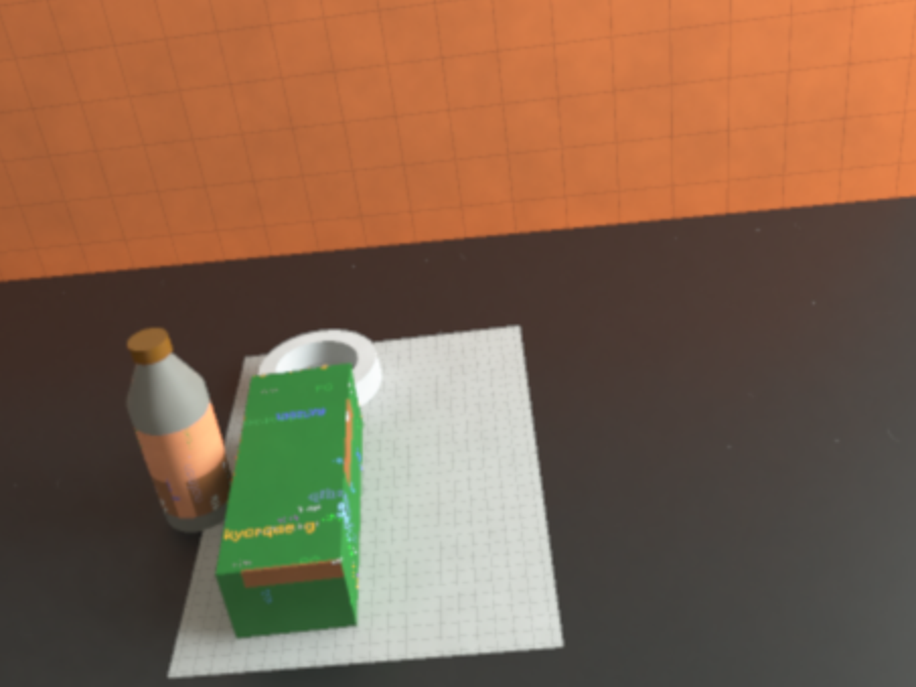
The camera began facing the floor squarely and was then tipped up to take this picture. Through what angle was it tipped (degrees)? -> 57
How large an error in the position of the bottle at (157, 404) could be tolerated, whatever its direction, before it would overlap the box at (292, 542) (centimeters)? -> 1.6
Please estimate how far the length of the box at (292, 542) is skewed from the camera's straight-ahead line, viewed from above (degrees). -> 1
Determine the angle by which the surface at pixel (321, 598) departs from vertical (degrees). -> 0
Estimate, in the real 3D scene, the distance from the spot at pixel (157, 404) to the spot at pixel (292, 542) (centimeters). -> 15.2
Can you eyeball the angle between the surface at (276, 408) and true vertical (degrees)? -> 90
